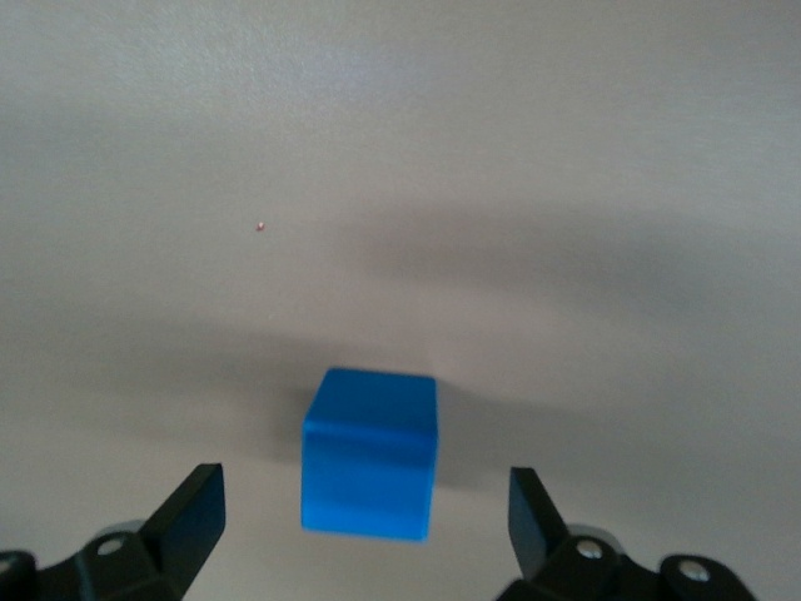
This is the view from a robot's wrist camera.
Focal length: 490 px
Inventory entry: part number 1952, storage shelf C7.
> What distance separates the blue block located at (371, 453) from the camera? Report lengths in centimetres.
Approximately 17.6 centimeters
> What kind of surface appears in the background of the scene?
A plain, smooth greyish surface.
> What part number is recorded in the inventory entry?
Part number 1952.
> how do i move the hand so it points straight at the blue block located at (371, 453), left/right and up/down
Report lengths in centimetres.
Left: 0.1 centimeters, up: 0.3 centimeters
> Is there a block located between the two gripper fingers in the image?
Yes, a block is located between the two gripper fingers.
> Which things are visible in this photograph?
The photograph shows a blue block, two black gripper fingers and a tiny reddish speck on a plain greyish surface.
